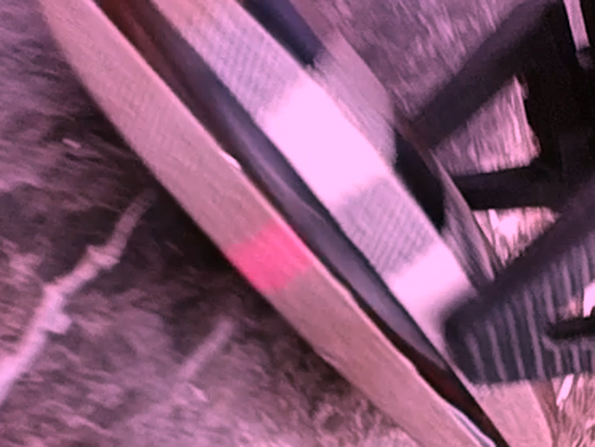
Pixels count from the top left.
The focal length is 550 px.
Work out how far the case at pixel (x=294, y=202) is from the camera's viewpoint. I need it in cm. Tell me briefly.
Estimated at 8.1 centimeters.
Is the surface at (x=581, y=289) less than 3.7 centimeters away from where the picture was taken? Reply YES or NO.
NO.
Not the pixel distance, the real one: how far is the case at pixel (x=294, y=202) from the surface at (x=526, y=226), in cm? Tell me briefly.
About 15.1 centimeters apart.
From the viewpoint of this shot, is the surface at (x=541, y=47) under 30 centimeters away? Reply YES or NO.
YES.
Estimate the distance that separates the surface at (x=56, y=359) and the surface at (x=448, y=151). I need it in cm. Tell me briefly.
Best guess: 14.0 centimeters.
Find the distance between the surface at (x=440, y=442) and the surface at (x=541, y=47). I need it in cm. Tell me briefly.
Roughly 10.5 centimeters in a straight line.
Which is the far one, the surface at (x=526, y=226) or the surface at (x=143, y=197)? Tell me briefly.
the surface at (x=526, y=226)
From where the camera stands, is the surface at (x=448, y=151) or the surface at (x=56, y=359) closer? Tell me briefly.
That's the surface at (x=56, y=359).
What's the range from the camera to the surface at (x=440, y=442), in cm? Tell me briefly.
About 10.2 centimeters from the camera.
